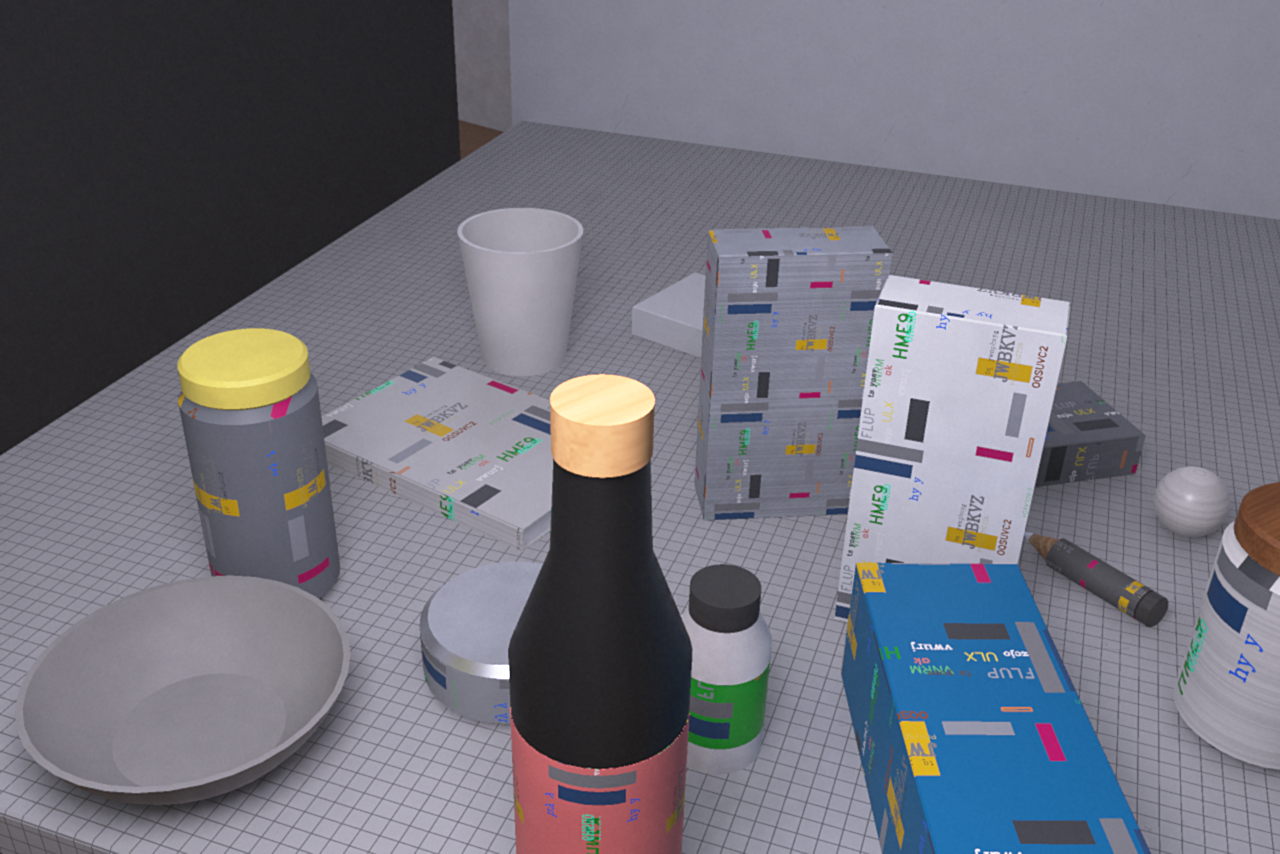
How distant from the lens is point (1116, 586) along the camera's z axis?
0.638 meters

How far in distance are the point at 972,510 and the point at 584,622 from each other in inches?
10.61

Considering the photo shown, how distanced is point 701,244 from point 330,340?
1.123 feet

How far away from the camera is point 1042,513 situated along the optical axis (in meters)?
0.722

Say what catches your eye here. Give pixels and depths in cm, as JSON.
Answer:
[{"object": "marker", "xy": [1101, 579], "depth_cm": 64.4}, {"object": "bottle", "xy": [726, 669], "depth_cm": 50.9}]

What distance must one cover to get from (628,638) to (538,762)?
57 millimetres

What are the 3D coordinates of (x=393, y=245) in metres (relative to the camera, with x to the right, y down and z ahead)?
(-0.210, -0.155, 1.053)

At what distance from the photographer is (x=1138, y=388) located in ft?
2.818

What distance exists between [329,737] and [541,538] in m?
0.177

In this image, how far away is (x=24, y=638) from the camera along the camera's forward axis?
60.7cm

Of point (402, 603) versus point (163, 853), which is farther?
point (402, 603)

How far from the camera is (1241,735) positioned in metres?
0.541

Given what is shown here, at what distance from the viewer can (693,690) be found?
20.48 inches

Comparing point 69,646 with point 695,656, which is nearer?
point 695,656

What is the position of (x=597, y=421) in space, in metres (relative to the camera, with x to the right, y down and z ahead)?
(-0.012, -0.002, 0.343)

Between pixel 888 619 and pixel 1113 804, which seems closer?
pixel 1113 804

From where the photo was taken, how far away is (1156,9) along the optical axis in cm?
110.8

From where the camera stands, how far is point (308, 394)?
58.5cm
